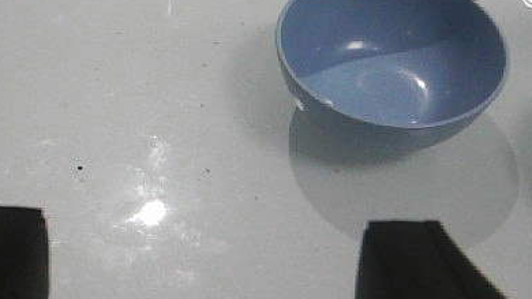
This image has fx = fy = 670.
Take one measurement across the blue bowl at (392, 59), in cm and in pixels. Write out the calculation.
True span ≈ 13.1 cm
Edges: (277, 37), (503, 82)
Span in pixels = sqrt((503 - 277)^2 + (82 - 37)^2) = 230 px
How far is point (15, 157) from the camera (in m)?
0.414
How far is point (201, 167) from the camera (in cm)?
40.7
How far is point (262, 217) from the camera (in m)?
0.383
